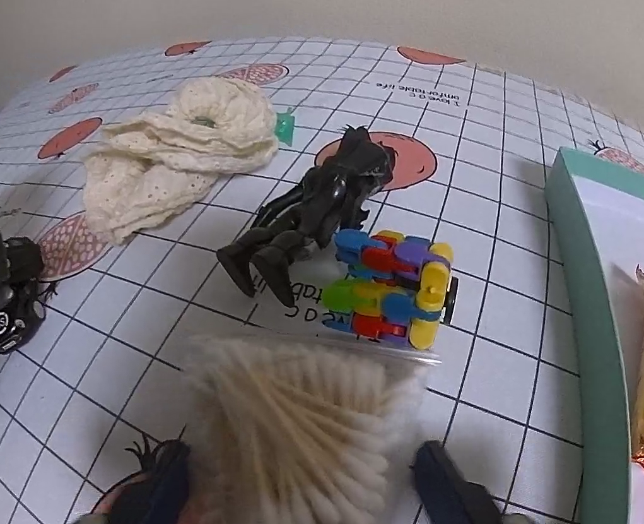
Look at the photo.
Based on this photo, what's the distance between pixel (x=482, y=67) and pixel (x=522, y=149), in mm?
about 155 mm
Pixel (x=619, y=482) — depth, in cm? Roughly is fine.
about 8 cm
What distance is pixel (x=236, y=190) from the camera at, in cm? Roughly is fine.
about 21 cm
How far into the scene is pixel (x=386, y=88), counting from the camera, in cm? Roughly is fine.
about 29 cm
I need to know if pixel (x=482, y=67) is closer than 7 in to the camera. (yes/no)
no
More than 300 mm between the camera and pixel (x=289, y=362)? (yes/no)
no
